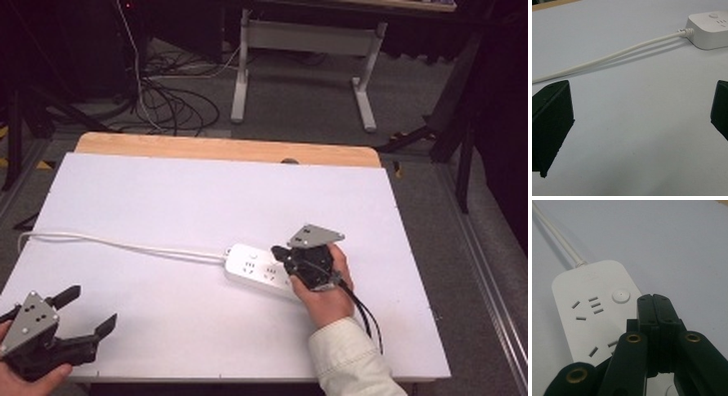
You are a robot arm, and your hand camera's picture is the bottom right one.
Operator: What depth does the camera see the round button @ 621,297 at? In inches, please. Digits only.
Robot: 5.8
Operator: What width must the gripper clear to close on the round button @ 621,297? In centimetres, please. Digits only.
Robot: 1.4
